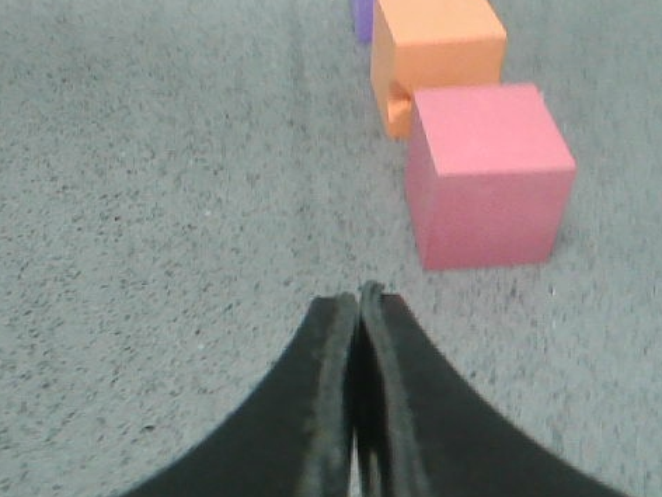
Query: camera to pixel (14, 257) longer than camera to pixel (152, 152)? Write 1 for yes and 0 for no.
Result: 0
Query: camera to pixel (45, 209) longer than camera to pixel (542, 141)? Write 1 for yes and 0 for no.
Result: 1
Query: camera to pixel (609, 142) longer than camera to pixel (529, 96)? Write 1 for yes and 0 for no.
Result: 1
Query: How far do you reckon pixel (542, 141) is from pixel (641, 209)? No need to be exact.
Result: 10 centimeters
Query: Does pixel (641, 209) lie beyond 20 centimeters of the camera? Write 1 for yes and 0 for no.
Result: 1
Query: Kindly provide the distance between pixel (609, 142) and pixel (45, 209). No need to be exact.
Result: 31 centimeters
Query: Estimate the distance that separates pixel (152, 152) and pixel (14, 257). No need to be exact.
Result: 9 centimeters
